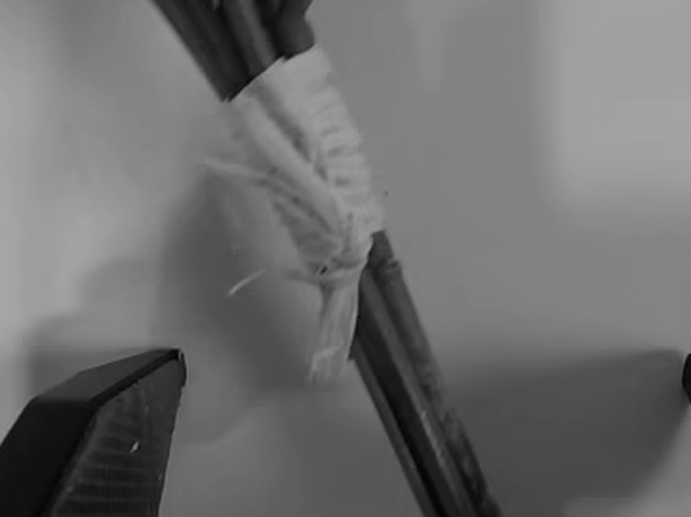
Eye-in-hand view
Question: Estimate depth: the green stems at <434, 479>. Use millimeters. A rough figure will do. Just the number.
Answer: 89

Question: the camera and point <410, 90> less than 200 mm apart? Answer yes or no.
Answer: yes

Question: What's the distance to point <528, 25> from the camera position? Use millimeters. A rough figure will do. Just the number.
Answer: 101

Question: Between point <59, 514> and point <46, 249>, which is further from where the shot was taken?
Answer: point <46, 249>

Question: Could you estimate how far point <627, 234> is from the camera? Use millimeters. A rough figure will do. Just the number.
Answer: 101

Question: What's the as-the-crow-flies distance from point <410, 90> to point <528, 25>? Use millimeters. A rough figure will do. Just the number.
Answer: 18

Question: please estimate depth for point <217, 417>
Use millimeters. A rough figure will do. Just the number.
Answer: 104

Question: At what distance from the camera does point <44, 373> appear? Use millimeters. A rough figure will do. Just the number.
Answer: 106

